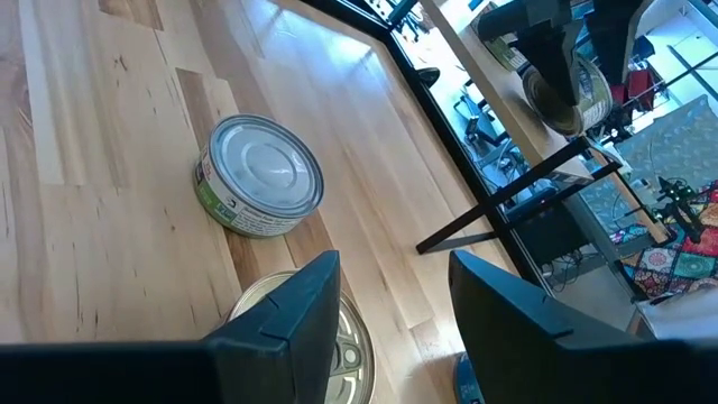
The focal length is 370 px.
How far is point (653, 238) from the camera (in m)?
2.671
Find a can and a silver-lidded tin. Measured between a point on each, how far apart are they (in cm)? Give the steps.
Can: at (258, 173), depth: about 23.8 cm
Silver-lidded tin: at (350, 387), depth: about 18.6 cm
Gap in the image plane: about 13.0 cm
Depth gap = 23.8 - 18.6 = 5.2 cm
Distance = sqrt(gap in the image plane^2 + depth gap^2) = sqrt(13.0^2 + 5.2^2) = 14.0 cm
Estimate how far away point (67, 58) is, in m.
0.228
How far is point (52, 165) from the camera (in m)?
0.189
